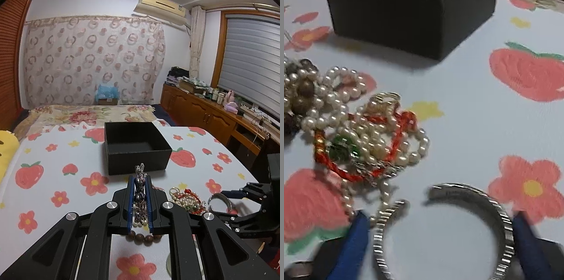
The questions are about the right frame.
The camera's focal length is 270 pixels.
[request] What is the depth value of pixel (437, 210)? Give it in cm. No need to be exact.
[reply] 13 cm from the camera.
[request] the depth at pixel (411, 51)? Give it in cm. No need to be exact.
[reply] About 22 cm from the camera.
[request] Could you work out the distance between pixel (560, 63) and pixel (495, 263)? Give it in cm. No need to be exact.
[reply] Looks like 19 cm.
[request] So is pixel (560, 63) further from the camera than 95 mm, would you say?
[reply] Yep
